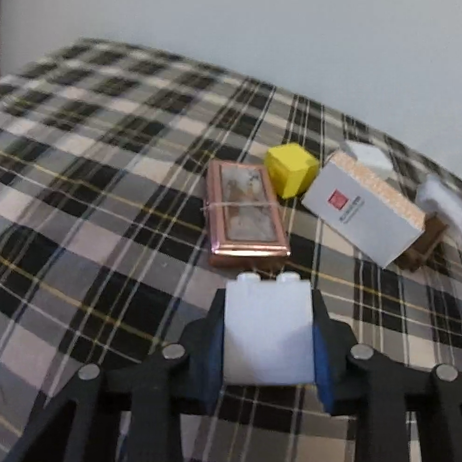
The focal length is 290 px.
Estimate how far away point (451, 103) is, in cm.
33.3
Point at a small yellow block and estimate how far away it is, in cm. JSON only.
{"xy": [293, 167], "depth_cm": 19.1}
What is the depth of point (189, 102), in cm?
26.3
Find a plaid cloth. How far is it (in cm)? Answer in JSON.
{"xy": [54, 237], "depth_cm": 12.6}
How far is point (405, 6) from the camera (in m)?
0.257
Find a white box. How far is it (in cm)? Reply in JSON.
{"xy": [373, 216], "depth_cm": 17.7}
